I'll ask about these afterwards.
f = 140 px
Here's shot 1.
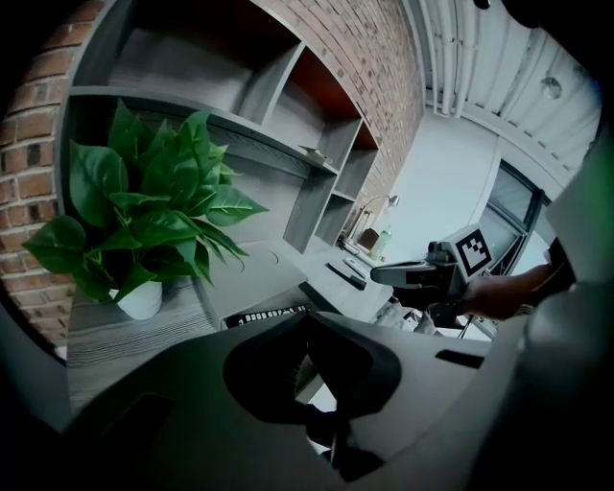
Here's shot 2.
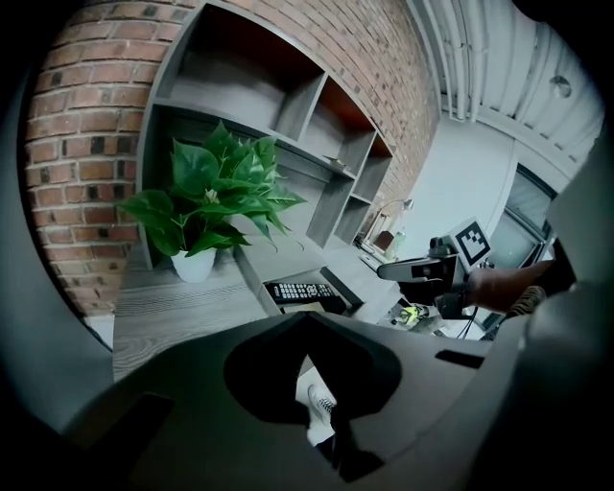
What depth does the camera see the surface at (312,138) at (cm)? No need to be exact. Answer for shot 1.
45 centimetres
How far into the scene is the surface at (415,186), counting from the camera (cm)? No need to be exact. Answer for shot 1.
153 centimetres
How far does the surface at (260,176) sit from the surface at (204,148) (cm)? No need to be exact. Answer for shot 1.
32 centimetres
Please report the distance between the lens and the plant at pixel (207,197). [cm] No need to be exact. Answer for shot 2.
19 centimetres
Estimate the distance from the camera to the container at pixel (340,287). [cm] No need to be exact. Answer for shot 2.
42 centimetres
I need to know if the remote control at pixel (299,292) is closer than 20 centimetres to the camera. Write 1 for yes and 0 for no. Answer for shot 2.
0
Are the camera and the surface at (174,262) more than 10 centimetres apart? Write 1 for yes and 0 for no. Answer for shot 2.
1
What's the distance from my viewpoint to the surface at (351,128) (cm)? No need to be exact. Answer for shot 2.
50 centimetres
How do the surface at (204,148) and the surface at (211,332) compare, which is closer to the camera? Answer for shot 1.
the surface at (204,148)
